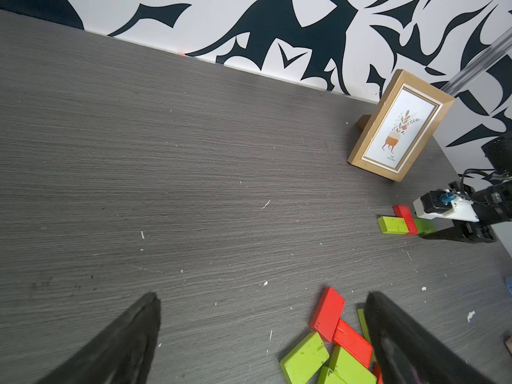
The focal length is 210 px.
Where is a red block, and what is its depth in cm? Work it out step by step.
Position in the image: (327, 315)
Edges: (316, 309), (339, 318)
Span in pixels = sqrt((339 - 316)^2 + (318 - 309)^2) = 25 px
True span: about 3.5 cm
Distance from the camera = focal length * true span / span in pixels = 210 * 3.5 / 25 = 29.4 cm
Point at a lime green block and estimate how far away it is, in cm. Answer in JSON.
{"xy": [308, 356], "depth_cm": 26.6}
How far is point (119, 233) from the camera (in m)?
0.270
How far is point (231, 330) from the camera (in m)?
0.263
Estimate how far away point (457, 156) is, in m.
0.720
